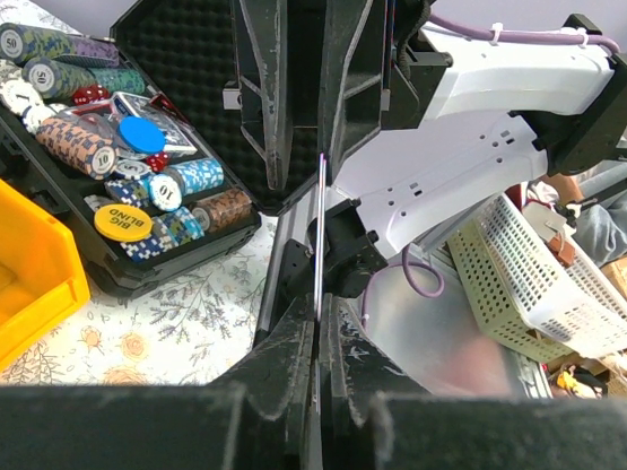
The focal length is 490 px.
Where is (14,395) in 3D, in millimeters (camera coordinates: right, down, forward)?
(-20, 11, 33)

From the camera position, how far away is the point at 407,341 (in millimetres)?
705

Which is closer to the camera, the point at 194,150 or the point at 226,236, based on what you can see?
the point at 226,236

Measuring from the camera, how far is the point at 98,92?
543mm

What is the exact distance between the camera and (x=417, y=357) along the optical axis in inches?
27.39

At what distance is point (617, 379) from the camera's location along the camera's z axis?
2.775 metres

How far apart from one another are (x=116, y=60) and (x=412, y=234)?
421 millimetres

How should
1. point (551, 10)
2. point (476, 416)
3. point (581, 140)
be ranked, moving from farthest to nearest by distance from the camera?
point (551, 10) → point (581, 140) → point (476, 416)

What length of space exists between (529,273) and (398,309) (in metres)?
0.230

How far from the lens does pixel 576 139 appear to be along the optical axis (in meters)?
0.450

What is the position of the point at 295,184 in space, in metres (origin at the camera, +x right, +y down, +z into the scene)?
(-0.022, -0.062, 0.610)

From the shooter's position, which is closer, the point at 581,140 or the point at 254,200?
the point at 581,140

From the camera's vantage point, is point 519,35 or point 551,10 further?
point 551,10

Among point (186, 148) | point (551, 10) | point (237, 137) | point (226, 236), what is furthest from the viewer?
point (551, 10)

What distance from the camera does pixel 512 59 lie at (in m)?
0.372

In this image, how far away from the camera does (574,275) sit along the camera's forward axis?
0.930 meters

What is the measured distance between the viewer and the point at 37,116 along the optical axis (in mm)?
484

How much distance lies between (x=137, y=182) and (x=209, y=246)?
9.6 cm

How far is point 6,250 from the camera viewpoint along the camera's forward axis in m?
0.405

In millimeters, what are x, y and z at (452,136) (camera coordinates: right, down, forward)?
(233, -165, 810)

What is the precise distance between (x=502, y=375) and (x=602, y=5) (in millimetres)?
582

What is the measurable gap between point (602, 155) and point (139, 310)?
0.482m

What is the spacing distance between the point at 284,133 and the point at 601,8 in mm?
709
